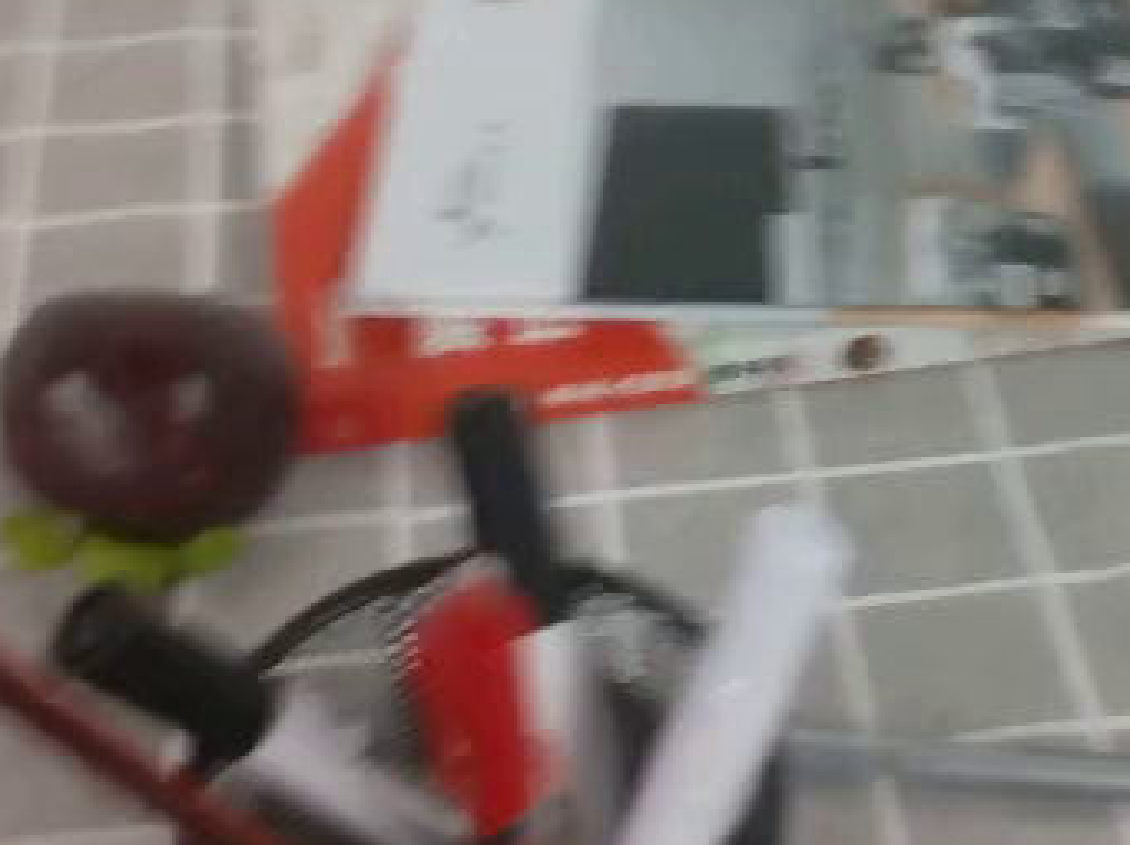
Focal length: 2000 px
How about the dark purple fruit, does it exceed 10 centimeters across?
=> No
